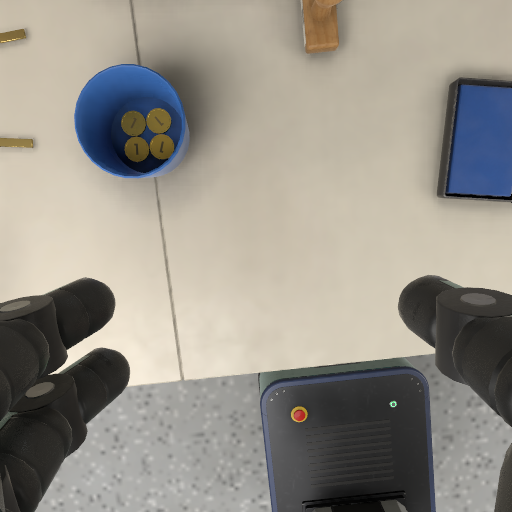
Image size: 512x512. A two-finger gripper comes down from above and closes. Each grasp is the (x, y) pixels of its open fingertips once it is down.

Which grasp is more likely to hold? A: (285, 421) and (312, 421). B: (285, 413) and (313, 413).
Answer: B

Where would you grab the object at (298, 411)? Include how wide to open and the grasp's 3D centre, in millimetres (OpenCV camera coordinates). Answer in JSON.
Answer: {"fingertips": [[289, 415], [309, 414]], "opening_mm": 56, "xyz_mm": [123, 452, 1080]}

